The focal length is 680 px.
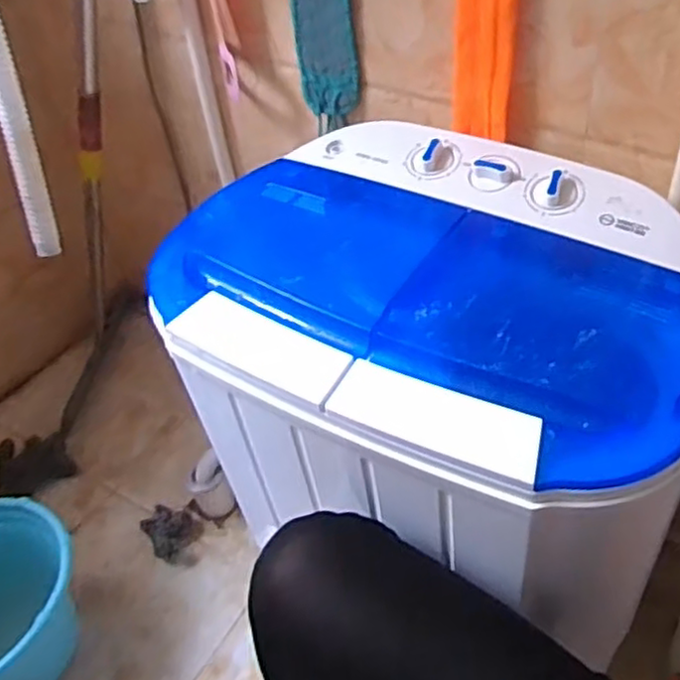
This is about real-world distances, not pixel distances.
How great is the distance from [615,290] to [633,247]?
0.195 ft

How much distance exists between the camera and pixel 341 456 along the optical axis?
0.556 metres

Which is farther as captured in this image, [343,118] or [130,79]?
[130,79]

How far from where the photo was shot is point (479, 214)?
0.614 metres

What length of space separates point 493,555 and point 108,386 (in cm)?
88.9

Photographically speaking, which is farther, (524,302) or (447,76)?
(447,76)

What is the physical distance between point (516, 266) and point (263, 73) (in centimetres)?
47.9

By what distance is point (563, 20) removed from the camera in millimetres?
575

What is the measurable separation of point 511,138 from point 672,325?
11.14 inches

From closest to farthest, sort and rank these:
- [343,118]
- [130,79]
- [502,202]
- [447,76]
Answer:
[502,202] < [447,76] < [343,118] < [130,79]

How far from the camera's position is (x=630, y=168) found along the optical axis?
626mm

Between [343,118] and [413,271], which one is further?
[343,118]

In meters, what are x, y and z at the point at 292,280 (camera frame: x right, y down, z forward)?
(-0.034, -0.057, 0.606)

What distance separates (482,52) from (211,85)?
0.434m

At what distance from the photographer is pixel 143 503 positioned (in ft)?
3.802

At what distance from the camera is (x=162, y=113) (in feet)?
3.368

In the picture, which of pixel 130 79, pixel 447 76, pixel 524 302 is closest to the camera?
pixel 524 302

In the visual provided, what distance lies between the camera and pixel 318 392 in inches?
20.65

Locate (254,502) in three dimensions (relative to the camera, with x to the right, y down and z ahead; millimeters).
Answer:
(-76, 161, 756)

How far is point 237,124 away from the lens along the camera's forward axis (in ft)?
3.159

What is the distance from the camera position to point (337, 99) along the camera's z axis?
31.27 inches

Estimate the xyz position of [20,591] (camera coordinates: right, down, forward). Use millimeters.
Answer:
(-379, 301, 985)

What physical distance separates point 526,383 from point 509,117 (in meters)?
0.321
